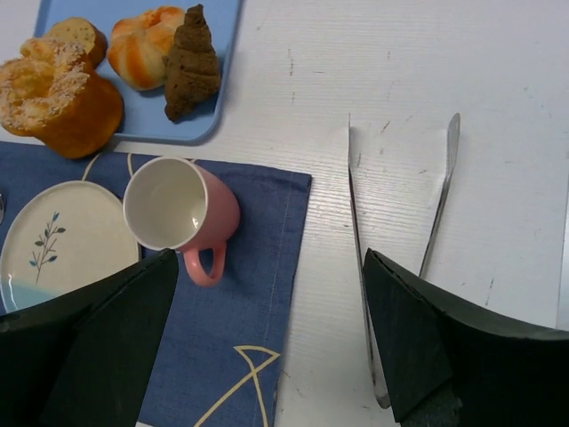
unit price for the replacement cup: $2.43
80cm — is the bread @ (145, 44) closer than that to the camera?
Yes.

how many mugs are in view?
Just one

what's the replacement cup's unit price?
The replacement cup is $2.43 per unit.

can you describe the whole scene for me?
A white tabletop seen from above, with a blue cloth on the left holding a pink mug and a small plate with a leaf design. A blue tray of baked goods sits at the top left, and two thin metal utensils lie on the right. Dark gripper fingers come in from the bottom edge.

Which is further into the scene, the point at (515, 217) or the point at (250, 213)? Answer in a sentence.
Comparing the point at (515, 217) with the point at (250, 213), the object at greater depth is the point at (250, 213).

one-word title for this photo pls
Breakfast

